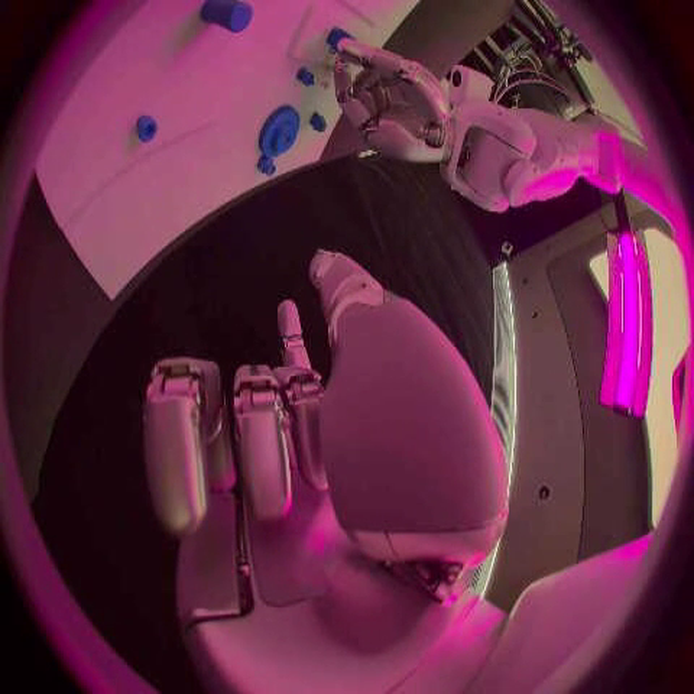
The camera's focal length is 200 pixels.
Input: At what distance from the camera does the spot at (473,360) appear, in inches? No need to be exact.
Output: 45 inches from the camera.
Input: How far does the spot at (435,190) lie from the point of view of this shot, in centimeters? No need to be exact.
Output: 138 centimeters.
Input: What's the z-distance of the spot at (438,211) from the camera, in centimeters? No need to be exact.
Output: Approximately 130 centimeters.
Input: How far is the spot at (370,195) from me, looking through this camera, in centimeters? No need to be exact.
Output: I'd say 87 centimeters.
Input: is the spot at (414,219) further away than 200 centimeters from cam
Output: No
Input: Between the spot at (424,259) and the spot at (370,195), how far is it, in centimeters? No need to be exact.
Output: Best guess: 42 centimeters.
